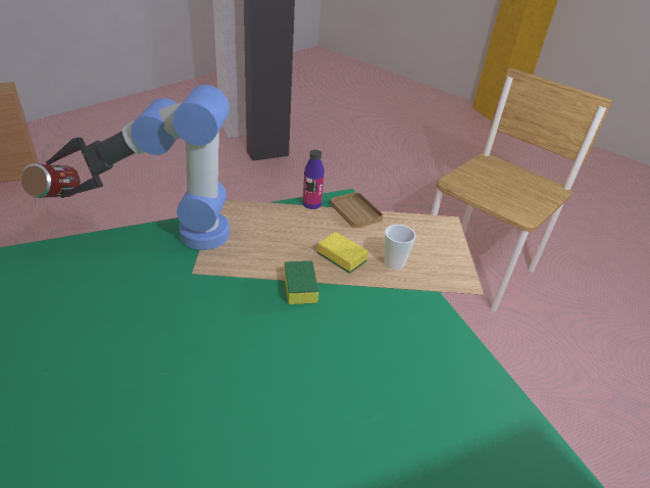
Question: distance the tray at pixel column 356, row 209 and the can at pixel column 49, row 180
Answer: It comes to 28.5 inches.

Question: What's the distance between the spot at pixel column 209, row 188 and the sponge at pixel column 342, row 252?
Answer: Roughly 12.8 inches in a straight line.

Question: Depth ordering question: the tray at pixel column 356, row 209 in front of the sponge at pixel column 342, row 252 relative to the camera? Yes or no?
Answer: No.

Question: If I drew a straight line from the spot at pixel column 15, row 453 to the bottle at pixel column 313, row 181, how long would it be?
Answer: Around 32.6 inches.

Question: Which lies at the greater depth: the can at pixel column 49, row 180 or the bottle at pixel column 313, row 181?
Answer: The bottle is more distant.

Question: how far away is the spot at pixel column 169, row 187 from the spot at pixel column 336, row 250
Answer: Close to 73.2 inches.

